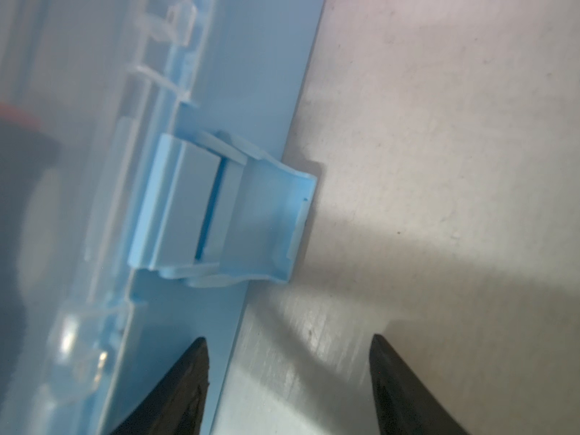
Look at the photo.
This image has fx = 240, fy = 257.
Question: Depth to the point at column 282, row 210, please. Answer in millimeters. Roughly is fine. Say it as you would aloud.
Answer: One hundred sixteen millimetres.

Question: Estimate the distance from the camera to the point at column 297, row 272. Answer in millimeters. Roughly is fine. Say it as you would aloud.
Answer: One hundred eighteen millimetres.

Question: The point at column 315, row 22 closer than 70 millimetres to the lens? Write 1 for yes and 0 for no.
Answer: 0

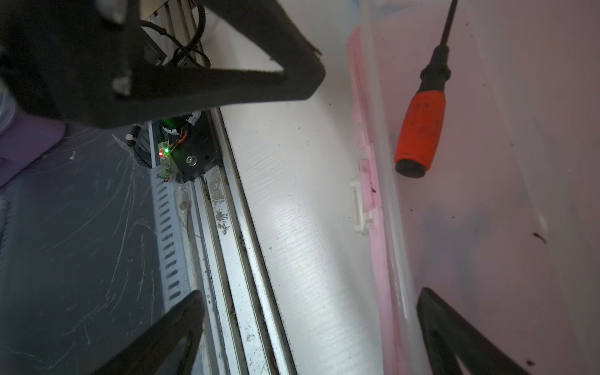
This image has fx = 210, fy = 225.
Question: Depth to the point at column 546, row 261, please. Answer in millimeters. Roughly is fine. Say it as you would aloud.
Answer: One hundred fifty-two millimetres.

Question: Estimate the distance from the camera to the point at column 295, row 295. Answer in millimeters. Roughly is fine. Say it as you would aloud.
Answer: One hundred ninety-eight millimetres.

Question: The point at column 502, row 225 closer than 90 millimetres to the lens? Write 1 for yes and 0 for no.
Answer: 0

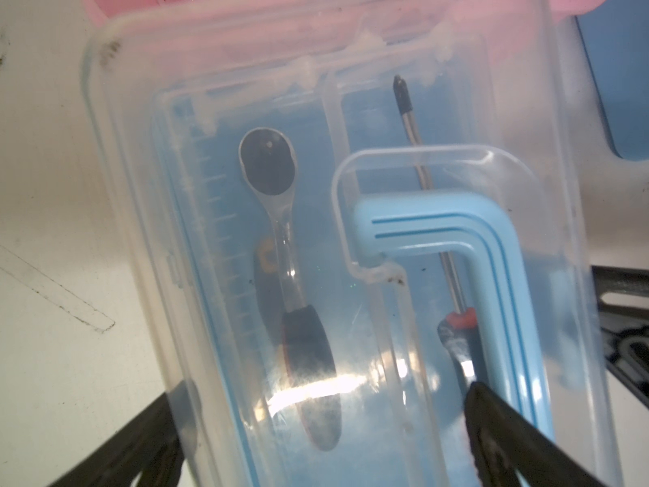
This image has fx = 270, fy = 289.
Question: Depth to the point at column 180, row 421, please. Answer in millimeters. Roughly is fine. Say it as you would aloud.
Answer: Eighty-eight millimetres.

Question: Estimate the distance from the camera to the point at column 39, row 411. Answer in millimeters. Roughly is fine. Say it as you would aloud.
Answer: One hundred ninety-one millimetres.

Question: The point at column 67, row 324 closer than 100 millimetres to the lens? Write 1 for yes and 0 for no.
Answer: 0

